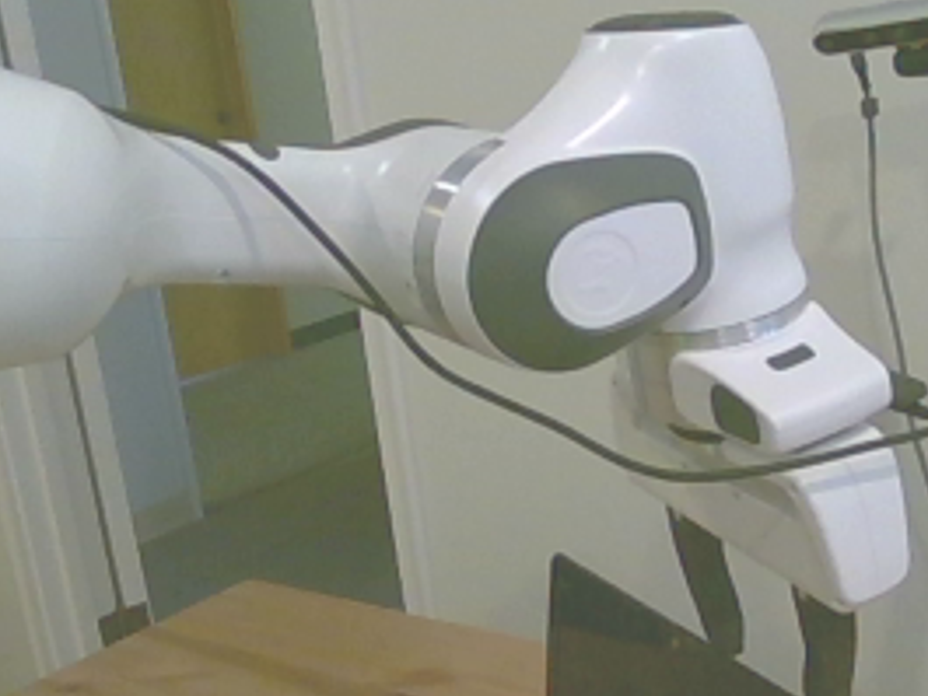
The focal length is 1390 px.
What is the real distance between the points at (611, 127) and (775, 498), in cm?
18.5
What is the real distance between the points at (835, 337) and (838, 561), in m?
0.098
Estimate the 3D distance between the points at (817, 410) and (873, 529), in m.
0.058
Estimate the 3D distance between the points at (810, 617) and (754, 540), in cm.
4.3
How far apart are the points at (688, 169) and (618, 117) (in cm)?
3.5
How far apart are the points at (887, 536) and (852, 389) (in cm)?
6.6
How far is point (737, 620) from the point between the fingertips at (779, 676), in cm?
4.2
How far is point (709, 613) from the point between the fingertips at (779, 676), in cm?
4.9
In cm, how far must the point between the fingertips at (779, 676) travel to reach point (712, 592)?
5.5
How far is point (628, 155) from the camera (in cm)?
54.4
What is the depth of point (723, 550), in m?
0.733
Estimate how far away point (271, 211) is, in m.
0.596
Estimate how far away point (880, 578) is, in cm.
59.1
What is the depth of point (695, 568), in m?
0.738
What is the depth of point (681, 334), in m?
0.603
